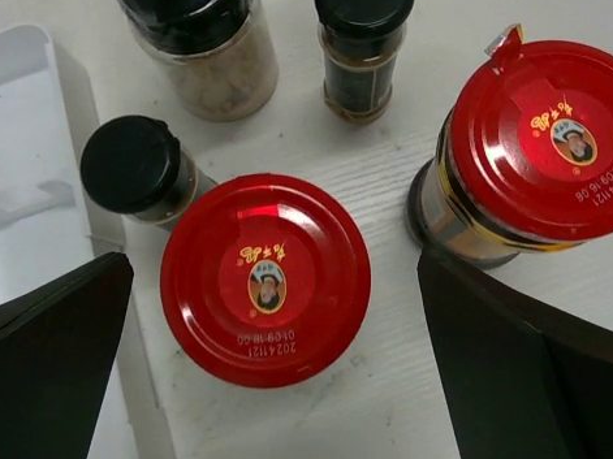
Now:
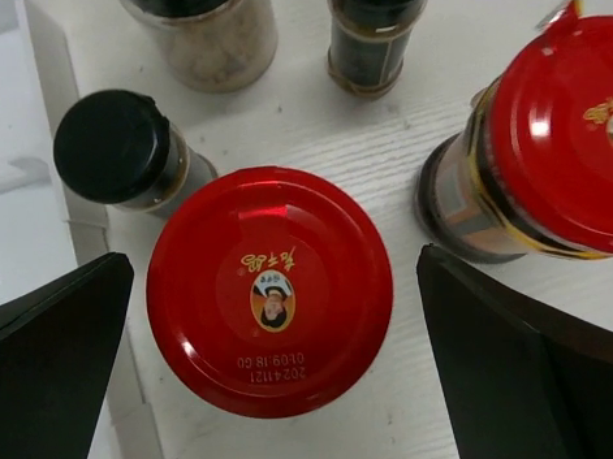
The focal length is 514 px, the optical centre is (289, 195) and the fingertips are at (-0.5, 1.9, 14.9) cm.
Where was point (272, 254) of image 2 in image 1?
[266, 246]
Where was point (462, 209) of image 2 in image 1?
[442, 216]
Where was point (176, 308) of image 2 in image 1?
[184, 297]
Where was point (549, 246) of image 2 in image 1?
[514, 241]
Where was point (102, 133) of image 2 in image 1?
[121, 152]
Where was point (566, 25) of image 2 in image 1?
[510, 49]
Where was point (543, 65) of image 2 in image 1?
[493, 84]
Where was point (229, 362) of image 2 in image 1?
[230, 340]
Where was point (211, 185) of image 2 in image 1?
[213, 190]
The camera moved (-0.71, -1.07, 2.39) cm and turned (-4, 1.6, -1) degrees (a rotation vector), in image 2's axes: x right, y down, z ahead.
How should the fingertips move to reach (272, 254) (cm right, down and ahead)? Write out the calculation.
Match in image 1: (266, 246)
Lens distortion: small
With the camera's turn undone = (266, 246) rotated by (4, -1.6, 1) degrees = (251, 209)
Disparity in y = 209 − 254 = -45 px
Pixels from centre = 209 − 195 = 14 px
Depth = (focal length × move down − pixels from centre × move ahead) / disparity = (514 × (-1.07) − 14 × 2.39) / (-45) = (-549.98 − 33.46) / (-45) = -583.44 / (-45) = 13.0 cm
Right of the camera = (x − centre x) × depth / focal length = (272 − 289) × 13.0 / 514 = -0.4 cm
Down from the camera = (y − centre y) × depth / focal length = (254 − 195) × 13.0 / 514 = 1.5 cm
From the fingertips = (right, down, depth) − fingertips = (-0.4, 1.5, 13.0) − (-0.5, 1.9, 14.9) = (0.1, -0.4, -1.9) cm
Between the fingers? maybe
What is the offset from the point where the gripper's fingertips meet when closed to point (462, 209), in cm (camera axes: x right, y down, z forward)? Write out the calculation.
Match in image 1: (442, 216)
Lens distortion: small
With the camera's turn undone = (442, 216) rotated by (4, -1.6, 1) degrees = (426, 183)
Disparity in x = 426 − 462 = -36 px
Pixels from centre = 426 − 289 = 137 px
Depth = (focal length × move right − pixels from centre × move ahead) / disparity = (514 × (-0.71) − 137 × 2.39) / (-36) = (-364.94 − 327.43) / (-36) = -692.37 / (-36) = 19.2 cm
Right of the camera = (x − centre x) × depth / focal length = (462 − 289) × 19.2 / 514 = 6.5 cm
Down from the camera = (y − centre y) × depth / focal length = (209 − 195) × 19.2 / 514 = 0.5 cm
From the fingertips = (right, down, depth) − fingertips = (6.5, 0.5, 19.2) − (-0.5, 1.9, 14.9) = (7.0, -1.4, 4.3) cm
Between the fingers? no
